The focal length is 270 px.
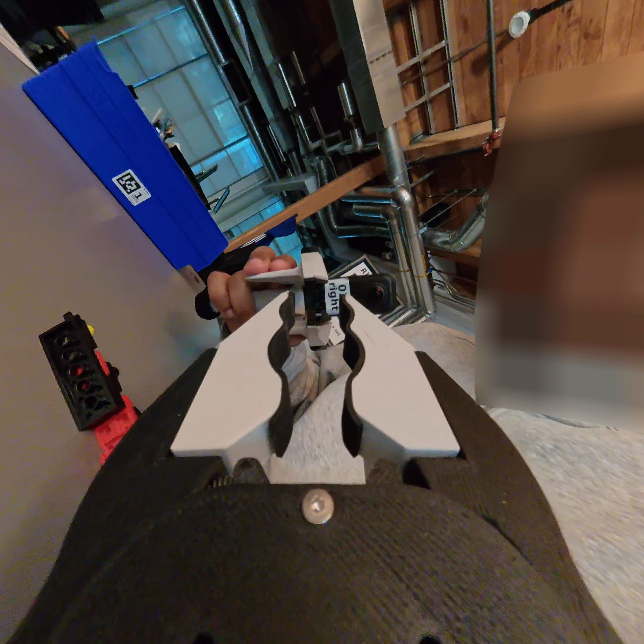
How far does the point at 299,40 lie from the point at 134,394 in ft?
16.583

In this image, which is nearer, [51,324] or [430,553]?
[430,553]

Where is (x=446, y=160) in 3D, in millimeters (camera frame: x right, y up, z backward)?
(1426, 1845, -3093)

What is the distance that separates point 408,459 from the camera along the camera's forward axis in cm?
6.3

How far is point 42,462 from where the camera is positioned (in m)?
0.090

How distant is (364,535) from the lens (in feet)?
0.152

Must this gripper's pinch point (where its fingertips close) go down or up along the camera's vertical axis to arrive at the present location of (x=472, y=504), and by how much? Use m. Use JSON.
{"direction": "down", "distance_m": 0.051}

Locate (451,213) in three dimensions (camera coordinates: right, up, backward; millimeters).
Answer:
(1612, 1345, -3359)

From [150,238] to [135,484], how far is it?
1.584 feet

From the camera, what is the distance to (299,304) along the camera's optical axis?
20.2 centimetres

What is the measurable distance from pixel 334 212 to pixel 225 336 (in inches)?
169.67

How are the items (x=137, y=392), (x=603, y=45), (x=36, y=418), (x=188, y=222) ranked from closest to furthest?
(x=36, y=418) < (x=137, y=392) < (x=188, y=222) < (x=603, y=45)

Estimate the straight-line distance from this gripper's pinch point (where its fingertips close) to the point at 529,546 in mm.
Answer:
123

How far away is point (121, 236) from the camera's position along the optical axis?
31.6cm

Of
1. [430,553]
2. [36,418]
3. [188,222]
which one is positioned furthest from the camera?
[188,222]

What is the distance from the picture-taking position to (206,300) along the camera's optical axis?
0.255m

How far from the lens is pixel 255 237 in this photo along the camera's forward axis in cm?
282.6

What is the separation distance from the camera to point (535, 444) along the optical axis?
0.847 ft

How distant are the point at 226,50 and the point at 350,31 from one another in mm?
4306

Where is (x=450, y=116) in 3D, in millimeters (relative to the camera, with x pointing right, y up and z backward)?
(1321, 2119, -2782)

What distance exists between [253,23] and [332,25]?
1.411 m

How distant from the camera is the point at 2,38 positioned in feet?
1.231

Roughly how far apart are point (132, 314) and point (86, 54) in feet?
1.146

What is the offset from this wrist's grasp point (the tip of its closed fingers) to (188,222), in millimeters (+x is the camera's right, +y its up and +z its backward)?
(-221, 149, -293)

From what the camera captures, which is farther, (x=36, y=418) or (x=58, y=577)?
(x=36, y=418)

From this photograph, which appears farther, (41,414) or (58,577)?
(41,414)

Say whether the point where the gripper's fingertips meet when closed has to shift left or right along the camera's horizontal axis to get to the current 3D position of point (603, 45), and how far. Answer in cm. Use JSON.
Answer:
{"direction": "right", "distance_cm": 176.5}
